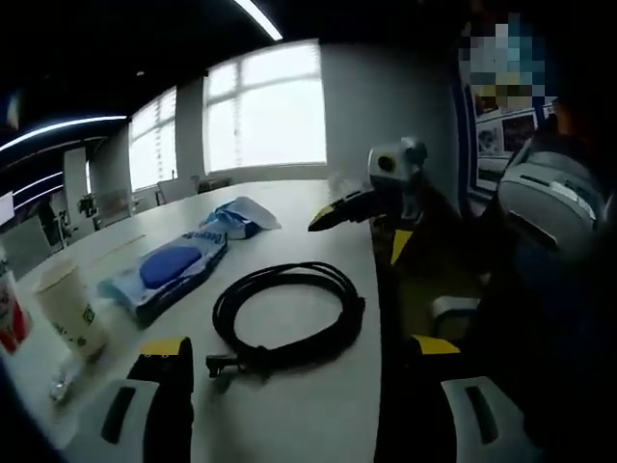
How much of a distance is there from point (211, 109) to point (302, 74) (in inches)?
55.68

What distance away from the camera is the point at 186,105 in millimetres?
2272

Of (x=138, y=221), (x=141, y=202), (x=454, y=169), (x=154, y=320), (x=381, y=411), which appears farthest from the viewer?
(x=141, y=202)

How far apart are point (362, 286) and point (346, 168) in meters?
2.23

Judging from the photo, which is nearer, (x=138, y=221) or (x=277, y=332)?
(x=277, y=332)

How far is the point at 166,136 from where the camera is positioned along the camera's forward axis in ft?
8.46

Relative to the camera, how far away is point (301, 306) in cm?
19.0

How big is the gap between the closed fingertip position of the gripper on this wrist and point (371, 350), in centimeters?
6.0

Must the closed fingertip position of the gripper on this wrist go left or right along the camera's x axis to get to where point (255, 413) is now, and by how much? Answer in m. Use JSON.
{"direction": "left", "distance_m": 0.028}

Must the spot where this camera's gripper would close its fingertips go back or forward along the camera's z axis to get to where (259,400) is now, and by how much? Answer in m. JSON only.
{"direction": "back", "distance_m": 0.026}

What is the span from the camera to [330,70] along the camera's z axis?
176.4cm

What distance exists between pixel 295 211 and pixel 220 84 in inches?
118.68

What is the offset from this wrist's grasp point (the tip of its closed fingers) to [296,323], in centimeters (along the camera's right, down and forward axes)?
(-0.6, 1.7, 4.3)

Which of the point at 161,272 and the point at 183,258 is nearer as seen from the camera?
the point at 161,272

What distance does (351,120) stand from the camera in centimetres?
196.6

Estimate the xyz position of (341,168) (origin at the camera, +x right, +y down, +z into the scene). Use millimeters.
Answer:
(405, -887, 2216)

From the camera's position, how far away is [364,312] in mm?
177

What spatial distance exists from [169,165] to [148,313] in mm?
3725

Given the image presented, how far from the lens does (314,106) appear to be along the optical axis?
2031 millimetres

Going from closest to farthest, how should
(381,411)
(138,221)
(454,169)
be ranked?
(381,411), (138,221), (454,169)

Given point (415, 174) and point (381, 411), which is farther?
point (415, 174)

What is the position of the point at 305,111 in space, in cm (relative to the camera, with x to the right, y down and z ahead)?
(-1.6, -161.1, 208.2)

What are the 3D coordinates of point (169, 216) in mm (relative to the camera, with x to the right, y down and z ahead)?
(-531, -112, 658)

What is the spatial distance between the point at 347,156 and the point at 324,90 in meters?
0.89

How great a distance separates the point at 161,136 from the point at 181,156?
807 mm

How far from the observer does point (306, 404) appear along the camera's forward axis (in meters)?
0.10

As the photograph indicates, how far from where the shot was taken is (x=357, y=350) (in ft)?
0.45
